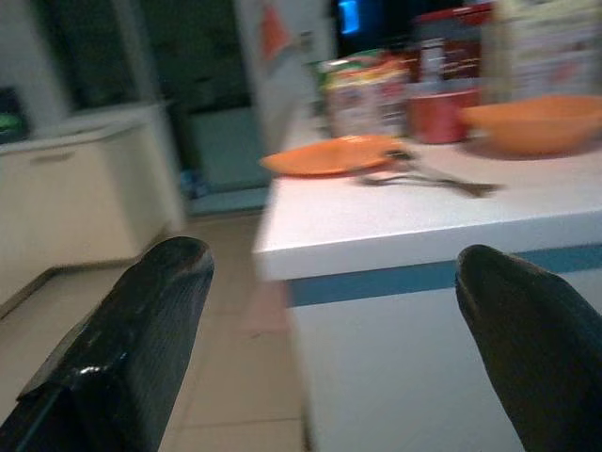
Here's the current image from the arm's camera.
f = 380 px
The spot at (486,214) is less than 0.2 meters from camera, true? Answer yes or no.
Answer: No
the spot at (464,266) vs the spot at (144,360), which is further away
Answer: The spot at (464,266)
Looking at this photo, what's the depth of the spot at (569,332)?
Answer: 0.063 meters
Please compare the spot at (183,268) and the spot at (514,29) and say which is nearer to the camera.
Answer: The spot at (183,268)
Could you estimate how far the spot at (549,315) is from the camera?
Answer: 0.067 meters
